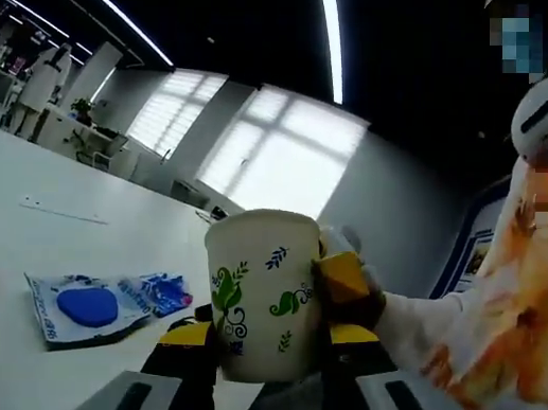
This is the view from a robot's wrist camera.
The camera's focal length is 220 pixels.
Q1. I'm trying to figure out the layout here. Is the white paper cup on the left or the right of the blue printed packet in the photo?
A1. Right

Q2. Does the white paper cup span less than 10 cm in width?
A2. Yes

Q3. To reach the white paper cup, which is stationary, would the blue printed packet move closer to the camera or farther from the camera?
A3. Closer

